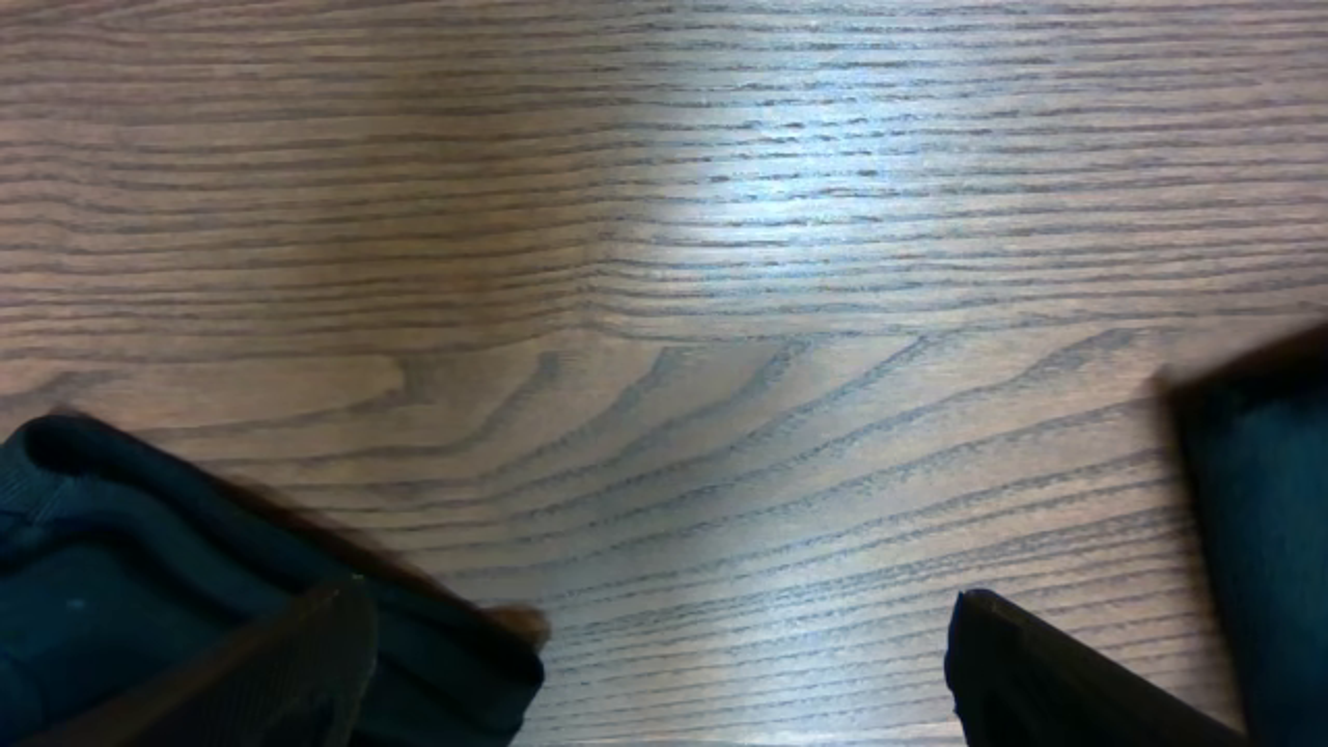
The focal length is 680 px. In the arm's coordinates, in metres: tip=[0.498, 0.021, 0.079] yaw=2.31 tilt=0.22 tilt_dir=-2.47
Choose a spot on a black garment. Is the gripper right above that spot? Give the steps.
Black garment: at (146, 567)
Going straight down, the gripper lands at: (658, 431)
Offset right in the picture ≈ -0.131 m
Offset up in the picture ≈ -0.034 m
Picture right, in the arm's axes = (cos(yaw), sin(yaw)) = (cos(2.31), sin(2.31)) = (-0.674, 0.739)
Picture up, in the arm's axes = (-sin(yaw), cos(yaw)) = (-0.739, -0.674)
Move = offset right × picture right + offset up × picture up = -0.131 × (-0.674, 0.739) + (-0.034) × (-0.739, -0.674) = (0.113, -0.074) m
Target = tip + move = (0.498, 0.021) + (0.113, -0.074) = (0.611, -0.053) m
Distance to move = √(0.113² + (-0.074)²) = 0.135 m
Lined up (within 0.02 m)? 0.135 ≥ 0.02, so no
